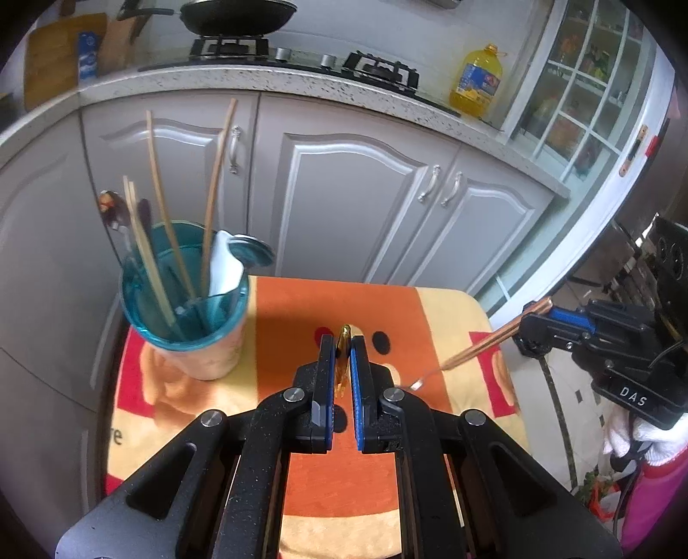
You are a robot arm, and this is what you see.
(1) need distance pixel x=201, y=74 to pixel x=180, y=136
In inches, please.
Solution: The direct distance between pixel x=201, y=74 and pixel x=180, y=136 works out to 5.9 inches.
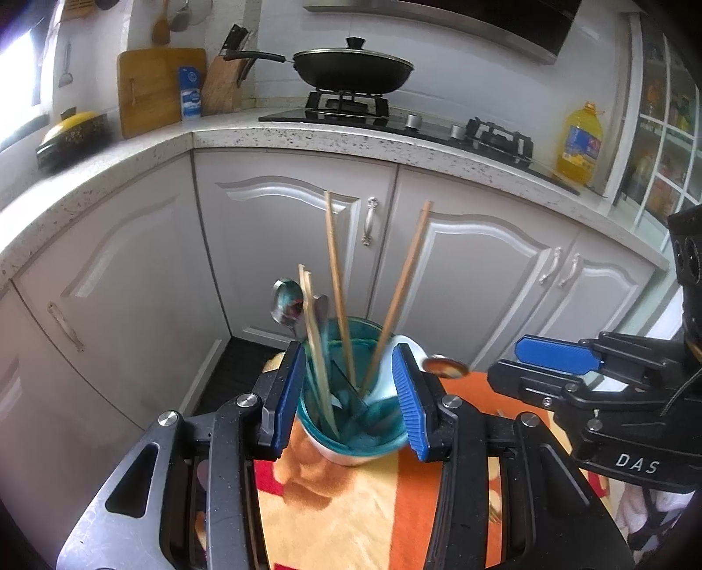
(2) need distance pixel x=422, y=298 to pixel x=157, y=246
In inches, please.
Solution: The direct distance between pixel x=422, y=298 and pixel x=157, y=246 works out to 24.6 inches.
